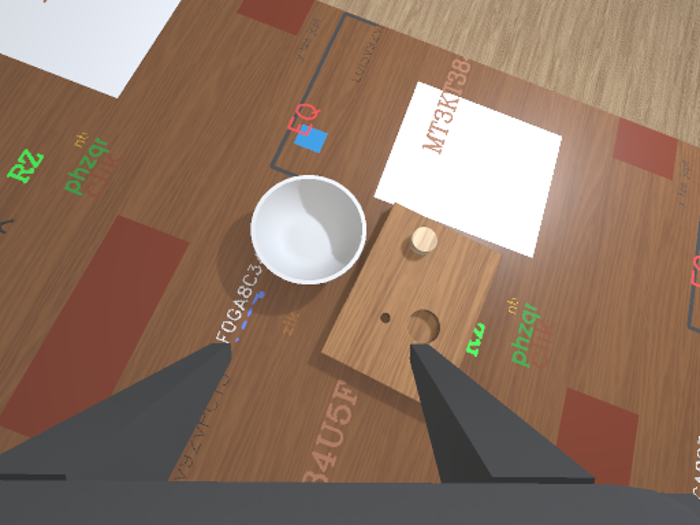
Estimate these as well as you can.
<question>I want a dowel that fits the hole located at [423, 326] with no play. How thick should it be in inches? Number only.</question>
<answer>1.0</answer>
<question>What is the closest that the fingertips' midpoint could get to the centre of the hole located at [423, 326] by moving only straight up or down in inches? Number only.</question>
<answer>3.1</answer>
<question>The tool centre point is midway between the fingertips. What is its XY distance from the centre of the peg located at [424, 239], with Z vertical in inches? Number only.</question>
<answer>4.4</answer>
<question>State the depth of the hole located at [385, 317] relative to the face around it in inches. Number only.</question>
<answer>0.4</answer>
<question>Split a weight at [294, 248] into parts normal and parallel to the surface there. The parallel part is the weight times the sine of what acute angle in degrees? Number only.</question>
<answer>2</answer>
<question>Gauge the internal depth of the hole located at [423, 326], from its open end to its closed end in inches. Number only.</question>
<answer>0.3</answer>
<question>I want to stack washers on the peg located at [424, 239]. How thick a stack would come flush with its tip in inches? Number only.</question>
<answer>0.4</answer>
